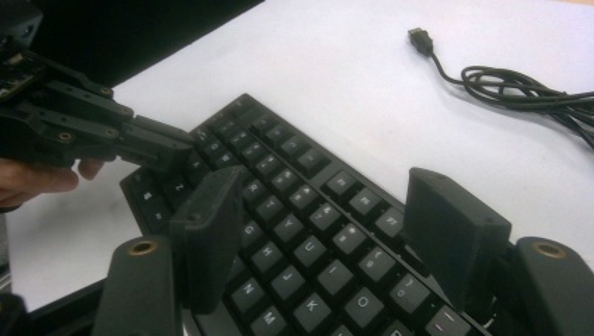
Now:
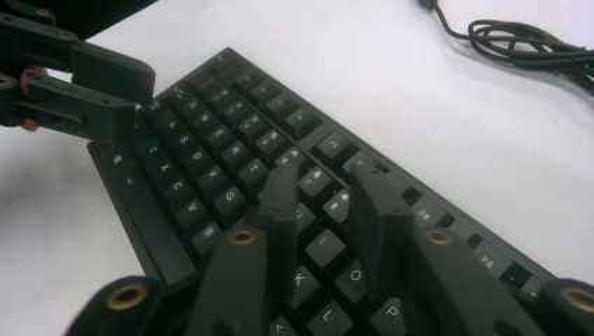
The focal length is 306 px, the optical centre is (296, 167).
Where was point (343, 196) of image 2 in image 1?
[351, 230]
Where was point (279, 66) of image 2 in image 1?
[291, 109]
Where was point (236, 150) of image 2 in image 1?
[253, 188]
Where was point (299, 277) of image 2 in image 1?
[312, 304]
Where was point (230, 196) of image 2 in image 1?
[249, 230]
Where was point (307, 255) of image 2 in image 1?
[319, 283]
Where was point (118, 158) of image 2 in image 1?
[148, 195]
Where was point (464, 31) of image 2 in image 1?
[457, 76]
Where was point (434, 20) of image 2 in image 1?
[431, 65]
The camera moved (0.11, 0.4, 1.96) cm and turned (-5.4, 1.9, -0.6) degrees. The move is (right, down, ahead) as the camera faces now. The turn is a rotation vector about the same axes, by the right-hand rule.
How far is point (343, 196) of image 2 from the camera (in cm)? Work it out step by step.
In image 1: (351, 230)
Lens distortion: small
Corrected for the turn = (351, 230) rotated by (5.4, -1.9, 0.6) degrees = (339, 201)
Disparity in y = 201 - 196 = 5 px, too small to triangulate
Depth ≈ 14.3 cm
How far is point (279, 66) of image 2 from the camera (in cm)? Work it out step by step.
In image 1: (291, 109)
Lens distortion: small
Corrected for the turn = (291, 109) rotated by (5.4, -1.9, 0.6) degrees = (281, 78)
Disparity in y = 78 - 66 = 12 px
Pixels from centre = 78 - 167 = -89 px
Depth = (focal length * move down - pixels from centre * move ahead) / disparity = (306 * 0.4 - (-89) * 1.96) / 12 = (122.4 - (-174.44)) / 12 = 296.84 / 12 = 24.7 cm
